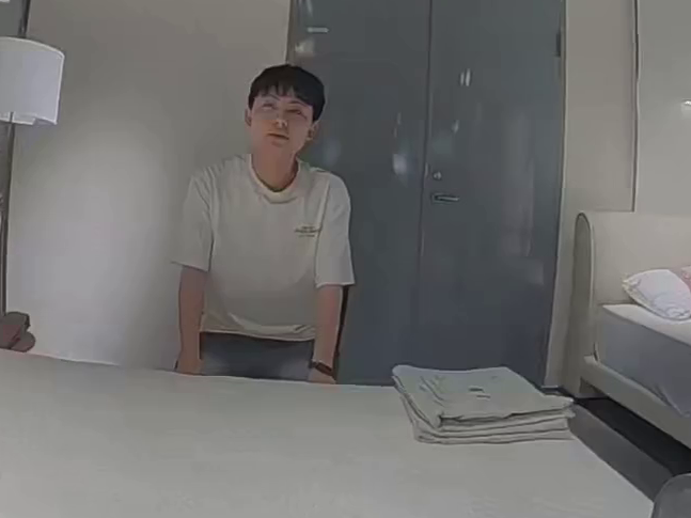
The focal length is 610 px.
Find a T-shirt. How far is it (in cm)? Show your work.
Position in the image: (267, 248)
Edges: (178, 238), (349, 258)
Apparent span = √((349 − 178)² + (258 − 238)²) = 172 px
Real span ≈ 43.2 cm
Distance = focal length × real span / apparent span = 610 × 43.2 / 172 = 153.2 cm
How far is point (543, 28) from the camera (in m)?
2.97
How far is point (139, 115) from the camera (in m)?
2.81
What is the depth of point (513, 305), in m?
2.94
